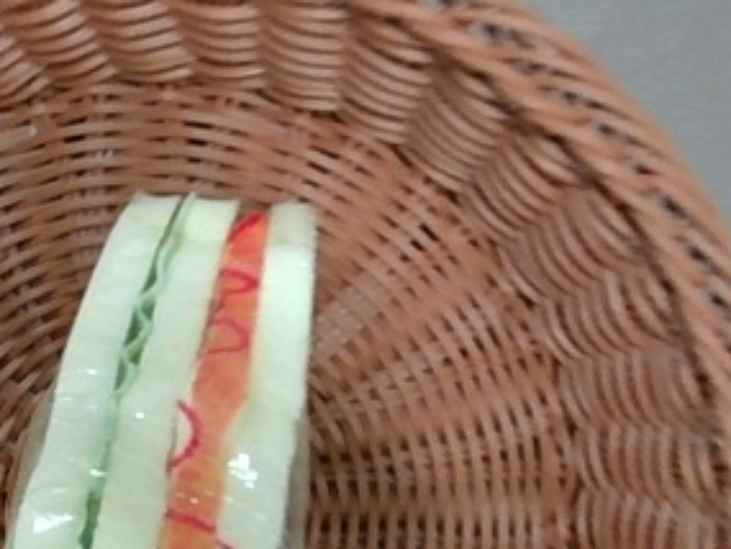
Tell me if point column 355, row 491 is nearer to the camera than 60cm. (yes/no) Yes.
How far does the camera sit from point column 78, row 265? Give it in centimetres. About 25cm.
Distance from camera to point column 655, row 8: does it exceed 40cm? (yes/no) No.
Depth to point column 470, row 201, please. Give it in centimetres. Roughly 26cm from the viewpoint.
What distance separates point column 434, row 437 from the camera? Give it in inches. Its depth is about 10in.
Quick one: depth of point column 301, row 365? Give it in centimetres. Around 21cm.
